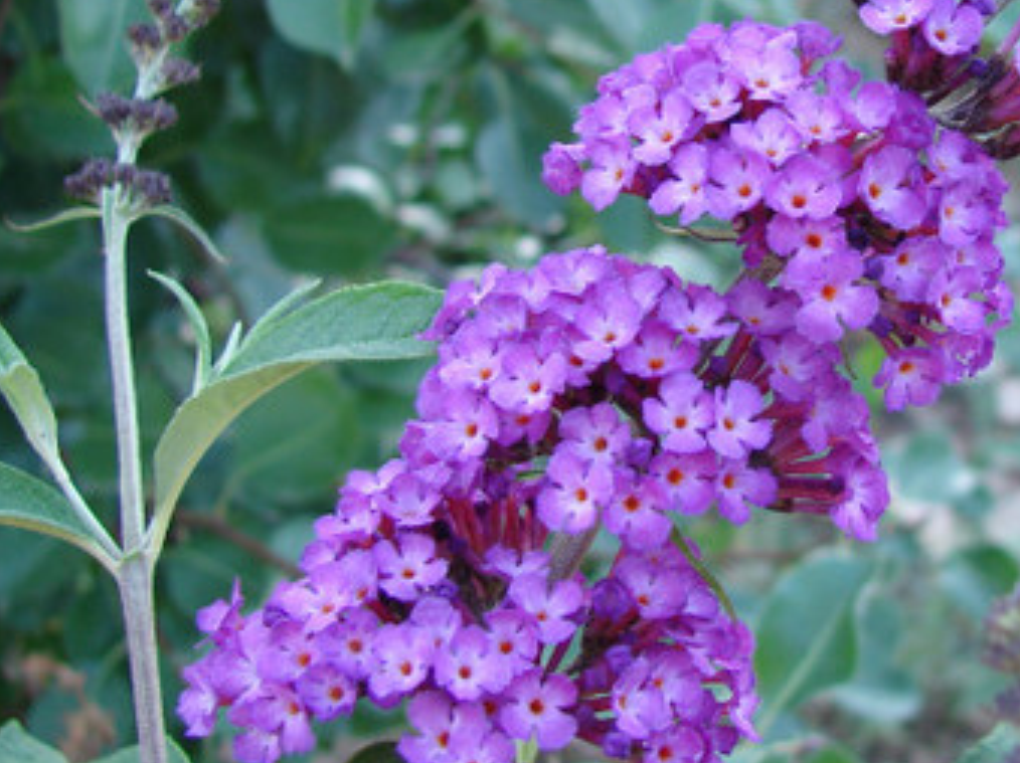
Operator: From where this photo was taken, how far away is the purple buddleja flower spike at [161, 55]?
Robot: 0.427 m
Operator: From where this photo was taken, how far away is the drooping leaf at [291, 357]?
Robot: 0.409 m
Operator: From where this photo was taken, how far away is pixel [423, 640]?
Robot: 0.402 m
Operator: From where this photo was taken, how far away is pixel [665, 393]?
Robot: 0.403 m
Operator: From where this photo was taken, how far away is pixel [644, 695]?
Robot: 0.405 m
